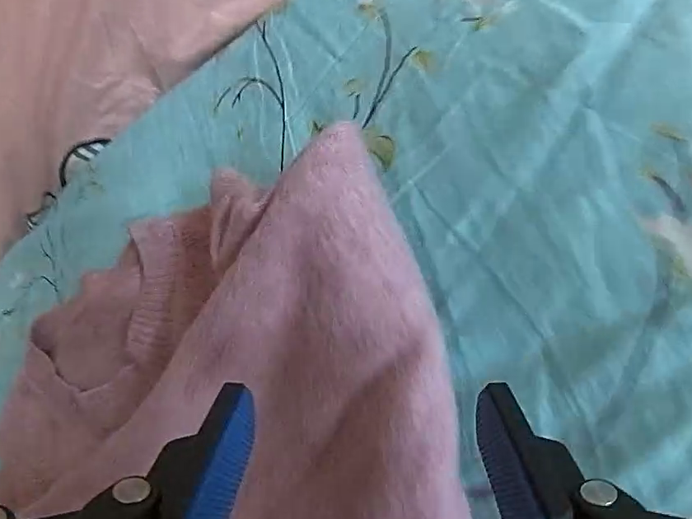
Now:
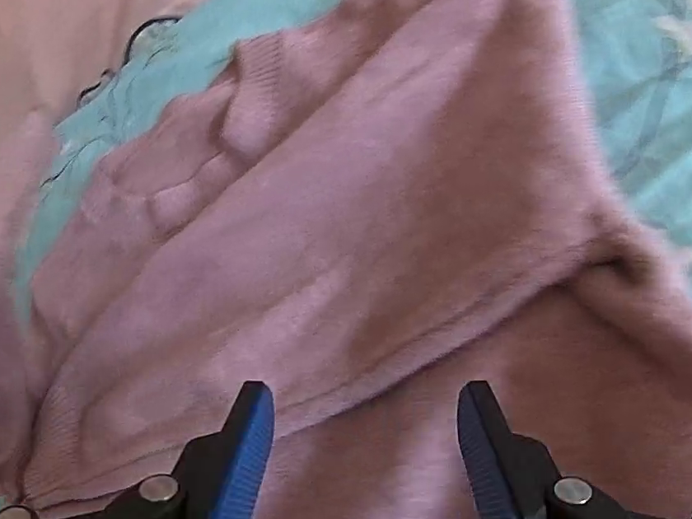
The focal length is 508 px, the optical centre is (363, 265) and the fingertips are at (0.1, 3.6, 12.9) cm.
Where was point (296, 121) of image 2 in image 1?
[212, 315]
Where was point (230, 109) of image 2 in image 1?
[132, 317]
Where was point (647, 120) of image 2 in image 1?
[620, 387]
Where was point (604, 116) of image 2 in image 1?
[562, 373]
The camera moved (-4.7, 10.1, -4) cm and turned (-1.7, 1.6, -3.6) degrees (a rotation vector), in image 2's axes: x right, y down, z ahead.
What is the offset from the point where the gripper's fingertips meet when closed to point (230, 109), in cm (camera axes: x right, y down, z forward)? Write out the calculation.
In image 1: (132, 317)
Lens distortion: significant, but it mostly cancels in the depth
Without the rotation = (132, 317) rotated by (1.7, -1.6, 3.6) degrees = (113, 287)
Parallax in y = 287 - 109 = 178 px
Pixels from centre = 287 - 265 = 22 px
Depth = (focal length × move down - pixels from centre × move ahead) / parallax = (508 × 10.1 - 22 × (-4)) / 178 = (5130.8 - (-88)) / 178 = 5218.8 / 178 = 29.3 cm
Right of the camera ≈ -8.2 cm
Down from the camera ≈ -9.5 cm
From the fingertips = (right, down, depth) - fingertips = (-8.2, -9.5, 29.3) - (0.1, 3.6, 12.9) = (-8.3, -13.1, 16.4) cm
Between the fingers? no
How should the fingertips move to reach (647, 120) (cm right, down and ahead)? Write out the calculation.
In image 1: (620, 387)
Lens distortion: too large to triangulate
Depth ≈ 18.5 cm
Right of the camera ≈ 12.1 cm
Down from the camera ≈ -6.2 cm
From the fingertips = (right, down, depth) - fingertips = (12.1, -6.2, 18.5) - (0.1, 3.6, 12.9) = (12.0, -9.8, 5.6) cm
Between the fingers? no
